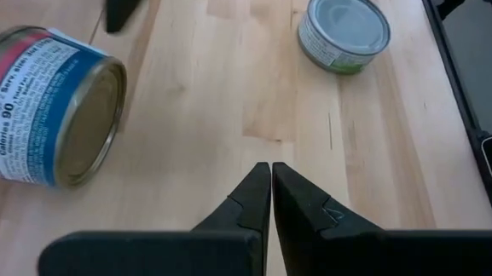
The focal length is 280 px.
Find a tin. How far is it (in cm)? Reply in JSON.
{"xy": [49, 83], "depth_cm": 12.2}
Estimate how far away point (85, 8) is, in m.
0.241
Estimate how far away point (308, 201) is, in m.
0.071
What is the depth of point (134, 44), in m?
0.236
